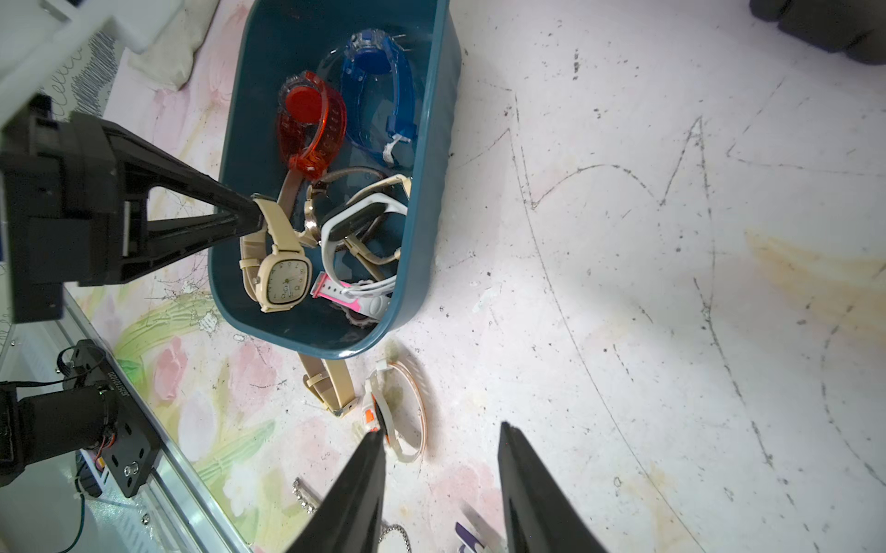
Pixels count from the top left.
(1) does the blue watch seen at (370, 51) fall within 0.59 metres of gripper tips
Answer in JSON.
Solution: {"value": true}
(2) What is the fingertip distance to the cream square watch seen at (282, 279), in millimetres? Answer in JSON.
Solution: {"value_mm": 150}
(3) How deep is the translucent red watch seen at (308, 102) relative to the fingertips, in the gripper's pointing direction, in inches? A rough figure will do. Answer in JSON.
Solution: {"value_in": 8}
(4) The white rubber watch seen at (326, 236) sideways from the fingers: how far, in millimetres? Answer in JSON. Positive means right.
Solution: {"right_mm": -74}
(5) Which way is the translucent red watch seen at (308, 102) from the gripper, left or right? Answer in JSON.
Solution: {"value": "left"}
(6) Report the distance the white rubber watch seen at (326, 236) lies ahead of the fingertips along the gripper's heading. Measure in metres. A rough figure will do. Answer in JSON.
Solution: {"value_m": 0.13}
